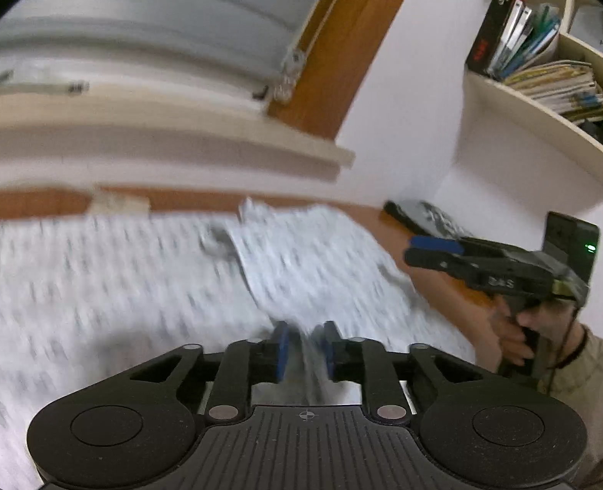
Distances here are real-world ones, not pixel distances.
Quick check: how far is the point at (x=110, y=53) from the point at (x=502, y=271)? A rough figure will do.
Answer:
50 centimetres.
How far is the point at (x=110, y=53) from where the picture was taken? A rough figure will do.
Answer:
24 centimetres.
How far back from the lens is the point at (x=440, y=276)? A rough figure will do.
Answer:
47 centimetres.
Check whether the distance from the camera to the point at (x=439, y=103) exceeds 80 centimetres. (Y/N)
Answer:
N.
